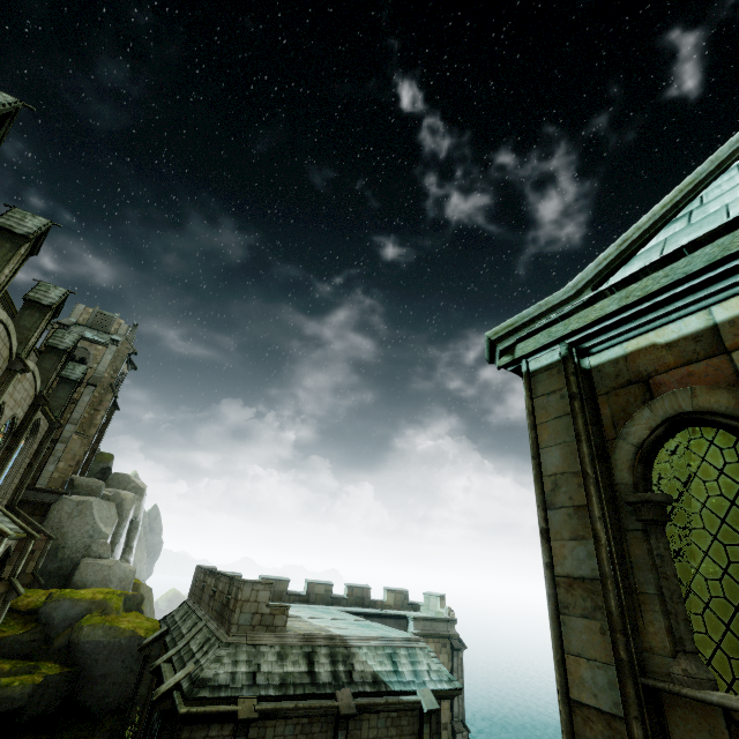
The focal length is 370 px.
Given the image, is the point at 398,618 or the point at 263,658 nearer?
the point at 263,658

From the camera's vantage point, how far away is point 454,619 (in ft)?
96.4

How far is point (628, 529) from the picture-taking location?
3096mm

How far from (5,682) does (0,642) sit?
3999 millimetres

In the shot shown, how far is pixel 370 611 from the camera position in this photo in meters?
27.4

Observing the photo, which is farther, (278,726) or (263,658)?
(263,658)

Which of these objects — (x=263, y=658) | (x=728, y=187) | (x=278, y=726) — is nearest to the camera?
(x=728, y=187)

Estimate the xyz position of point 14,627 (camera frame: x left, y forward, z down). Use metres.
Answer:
(20.40, 21.23, 14.83)

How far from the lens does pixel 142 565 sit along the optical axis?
245 ft

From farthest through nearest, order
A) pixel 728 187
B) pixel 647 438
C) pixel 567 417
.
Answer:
1. pixel 728 187
2. pixel 567 417
3. pixel 647 438

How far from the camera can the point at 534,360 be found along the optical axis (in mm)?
4359

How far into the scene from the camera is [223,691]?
12688 millimetres

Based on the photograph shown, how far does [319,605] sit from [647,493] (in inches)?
1255

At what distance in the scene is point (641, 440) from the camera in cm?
323

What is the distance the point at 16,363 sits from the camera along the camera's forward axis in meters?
19.3

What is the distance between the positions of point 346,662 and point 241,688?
4448 millimetres

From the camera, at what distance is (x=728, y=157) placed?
5074 mm

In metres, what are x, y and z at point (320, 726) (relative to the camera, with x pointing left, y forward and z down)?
(1.79, 13.49, 13.05)

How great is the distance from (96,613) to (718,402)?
1229 inches

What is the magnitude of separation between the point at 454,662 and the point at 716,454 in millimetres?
30763

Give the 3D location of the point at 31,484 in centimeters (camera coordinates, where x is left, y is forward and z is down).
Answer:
(2671, 2922, 909)

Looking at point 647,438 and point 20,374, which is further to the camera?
point 20,374

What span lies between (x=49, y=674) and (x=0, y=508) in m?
9.27
